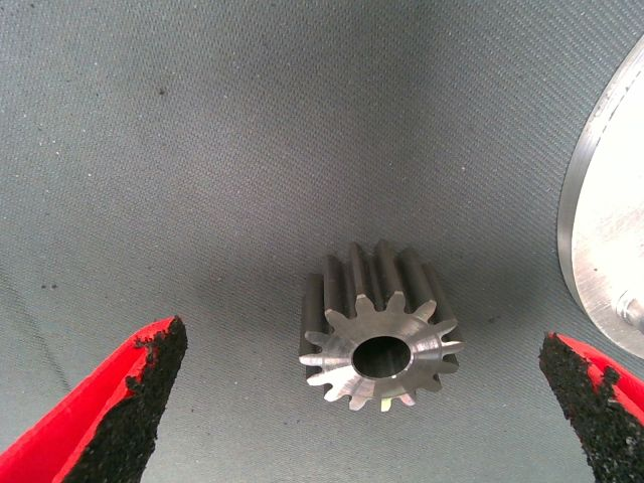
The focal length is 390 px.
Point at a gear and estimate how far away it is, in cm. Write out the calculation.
Position in the image: (367, 349)
Endpoints: (380, 399), (385, 241)
Size in pixels = √((385 − 380)² + (399 − 241)²) = 158 px
Actual size ≈ 4.3 cm
Depth = focal length × actual size / size in pixels = 390 × 4.3 / 158 = 10.6 cm
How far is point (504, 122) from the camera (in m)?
0.096
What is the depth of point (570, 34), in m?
0.087
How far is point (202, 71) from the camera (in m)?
0.087
